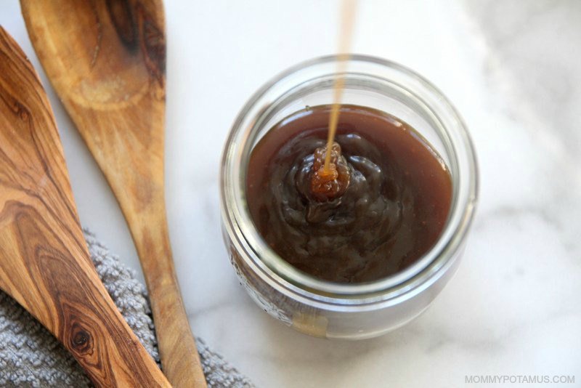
What's the actual width across the glass jar? Use cm.
8.9 cm
is the glass jar rim over 15 cm wide
(Y/N)
N
Now find how far the glass jar located at (316, 293) is from the glass jar rim located at (312, 283). Use cm.
0.5 cm
how far away is the glass jar rim from the camera in this shot
Use cm.
32.7 cm
